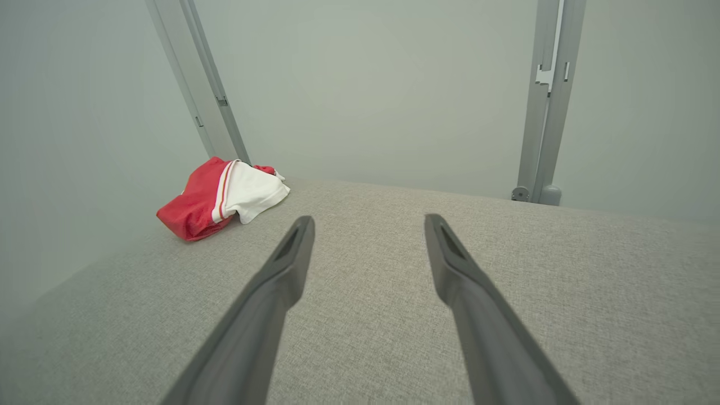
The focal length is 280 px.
point (144, 165) camera distance (inches): 32.3
point (596, 165) distance from point (549, 162) (inches): 3.4
distance camera to point (570, 63) (inches): 20.1
point (549, 162) depth from viewpoint (inches): 24.0
point (377, 85) camera depth (inches): 28.1
point (223, 177) to point (268, 40) straight line (inches): 21.7
point (223, 177) camera range (inches): 18.5
nearest to cam (point (268, 40)|point (596, 165)): point (596, 165)
